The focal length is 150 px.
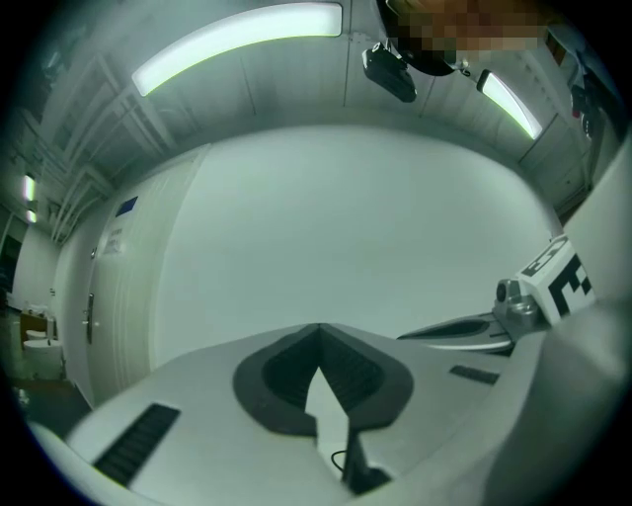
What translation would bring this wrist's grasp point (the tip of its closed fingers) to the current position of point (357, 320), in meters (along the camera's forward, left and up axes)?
(0.247, -0.096, -0.122)

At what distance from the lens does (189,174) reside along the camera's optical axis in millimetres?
550

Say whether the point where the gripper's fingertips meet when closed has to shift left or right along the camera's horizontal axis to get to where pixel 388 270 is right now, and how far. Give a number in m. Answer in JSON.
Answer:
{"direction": "right", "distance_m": 0.194}

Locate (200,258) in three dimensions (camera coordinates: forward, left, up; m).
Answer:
(0.409, 0.376, -0.018)

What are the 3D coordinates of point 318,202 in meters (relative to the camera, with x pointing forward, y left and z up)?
(0.481, -0.003, 0.169)

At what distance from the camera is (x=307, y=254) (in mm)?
418

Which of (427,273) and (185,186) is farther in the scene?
(185,186)

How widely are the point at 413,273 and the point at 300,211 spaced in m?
0.394

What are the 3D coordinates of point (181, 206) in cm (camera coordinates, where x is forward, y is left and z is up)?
(48.4, 57.5, 19.7)

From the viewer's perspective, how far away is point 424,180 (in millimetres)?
531

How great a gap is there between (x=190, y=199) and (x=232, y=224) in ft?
0.961

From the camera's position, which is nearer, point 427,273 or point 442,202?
point 427,273

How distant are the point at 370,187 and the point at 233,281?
555 mm

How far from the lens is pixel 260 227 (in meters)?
0.447

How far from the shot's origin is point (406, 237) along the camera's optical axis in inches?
17.13

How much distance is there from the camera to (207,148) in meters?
0.624

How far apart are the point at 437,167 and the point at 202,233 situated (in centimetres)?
107.9

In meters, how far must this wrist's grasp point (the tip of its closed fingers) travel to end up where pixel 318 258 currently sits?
0.306

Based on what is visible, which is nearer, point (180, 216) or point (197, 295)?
point (197, 295)

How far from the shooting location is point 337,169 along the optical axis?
0.538m

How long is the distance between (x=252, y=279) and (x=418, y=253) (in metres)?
0.502

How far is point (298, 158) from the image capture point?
1.854 feet

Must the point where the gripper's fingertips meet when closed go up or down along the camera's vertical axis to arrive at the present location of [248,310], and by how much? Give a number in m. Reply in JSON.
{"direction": "down", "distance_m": 0.102}

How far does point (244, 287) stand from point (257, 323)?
0.106m

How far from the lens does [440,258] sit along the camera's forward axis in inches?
16.11
